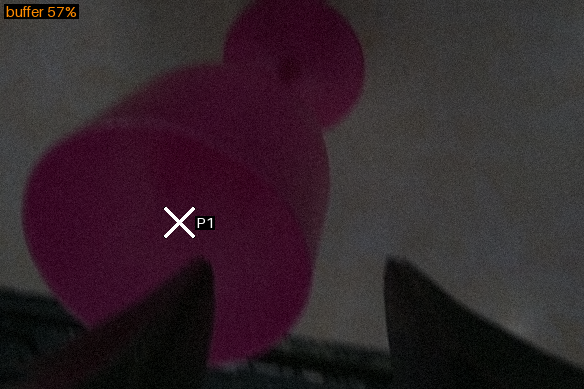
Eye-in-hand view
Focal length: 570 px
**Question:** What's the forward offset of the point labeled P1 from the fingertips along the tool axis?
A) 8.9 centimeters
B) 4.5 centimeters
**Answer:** B

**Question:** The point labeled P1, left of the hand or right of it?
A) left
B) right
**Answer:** A

